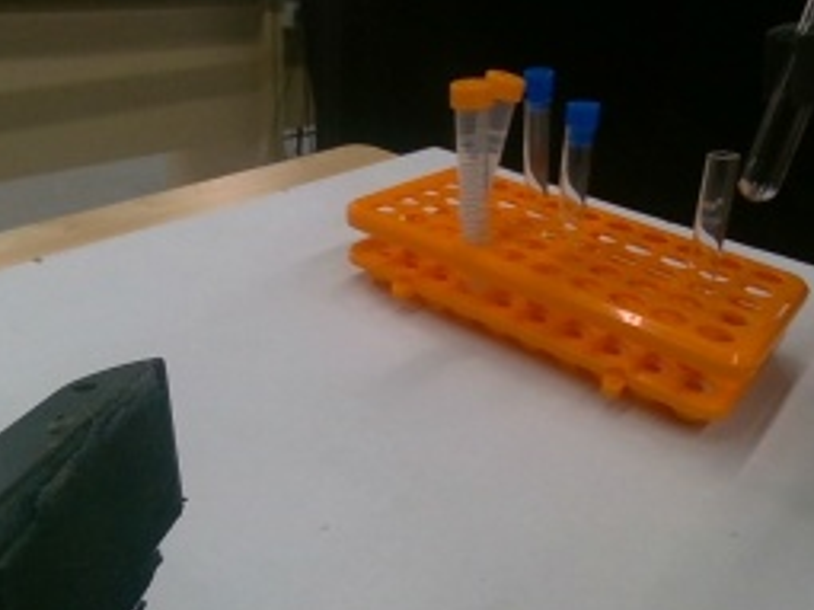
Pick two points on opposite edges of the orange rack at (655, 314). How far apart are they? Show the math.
Real size ≈ 23.7 cm
Edges: (349, 216), (767, 355)
Size in pixels = √((767 − 349)² + (355 − 216)²) = 441 px
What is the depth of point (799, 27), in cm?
24.1
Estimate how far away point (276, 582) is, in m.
0.241
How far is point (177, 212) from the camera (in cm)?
55.6
